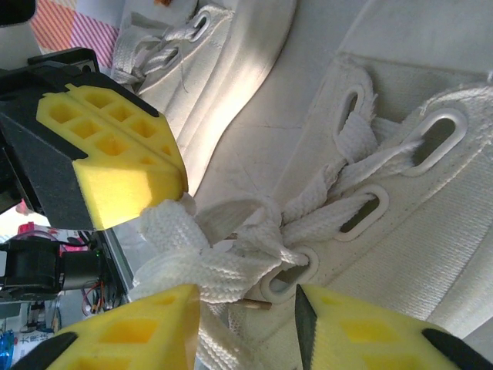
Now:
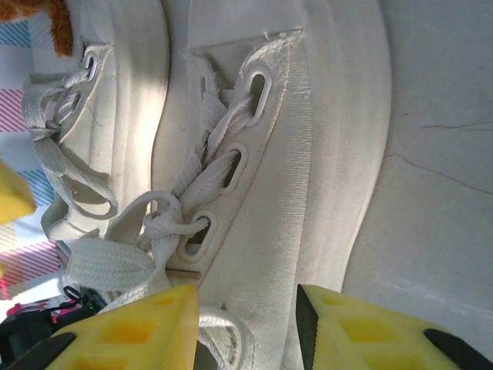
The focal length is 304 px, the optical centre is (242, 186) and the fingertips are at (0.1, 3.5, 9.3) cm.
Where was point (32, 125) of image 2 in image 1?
[119, 67]
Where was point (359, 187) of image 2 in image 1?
out of view
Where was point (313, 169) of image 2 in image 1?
[474, 260]
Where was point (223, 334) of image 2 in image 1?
out of view
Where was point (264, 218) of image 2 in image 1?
[382, 290]
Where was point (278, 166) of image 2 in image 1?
[426, 238]
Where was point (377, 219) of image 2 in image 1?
out of view
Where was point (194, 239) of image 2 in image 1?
[283, 275]
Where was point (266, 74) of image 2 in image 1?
[460, 122]
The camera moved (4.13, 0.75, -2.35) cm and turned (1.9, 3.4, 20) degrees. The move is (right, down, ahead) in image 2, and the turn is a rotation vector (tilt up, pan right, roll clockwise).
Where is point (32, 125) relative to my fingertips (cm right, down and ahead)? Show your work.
In image 1: (119, 67)
Lens distortion: small
Without the rotation = (119, 67) rotated by (-1.9, -3.4, -20) degrees = (67, 128)
Parallax in x = 67 − 32 = 35 px
Pixels from centre = 67 − 242 = -175 px
Depth = (focal length × move right − pixels from centre × move ahead) / parallax = (304 × 4.13 − (-175) × (-2.35)) / 35 = (1255.52 − 411.25) / 35 = 844.27 / 35 = 24.1 cm
Right of the camera ≈ -16.9 cm
Down from the camera ≈ -4.9 cm
From the fingertips = (right, down, depth) − fingertips = (-16.9, -4.9, 24.1) − (0.1, 3.5, 9.3) = (-17.0, -8.4, 14.8) cm
Between the fingers? no
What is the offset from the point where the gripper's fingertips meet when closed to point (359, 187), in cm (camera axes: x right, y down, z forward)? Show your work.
In image 1: out of view, so can't triangulate
Depth ≈ 13.0 cm
Right of the camera = (x − centre x) × depth / focal length = (359 − 242) × 13.0 / 304 = 5.0 cm
Down from the camera = (y − centre y) × depth / focal length = (187 − 186) × 13.0 / 304 = 0.0 cm
From the fingertips = (right, down, depth) − fingertips = (5.0, 0.0, 13.0) − (0.1, 3.5, 9.3) = (4.9, -3.5, 3.7) cm
Between the fingers? no
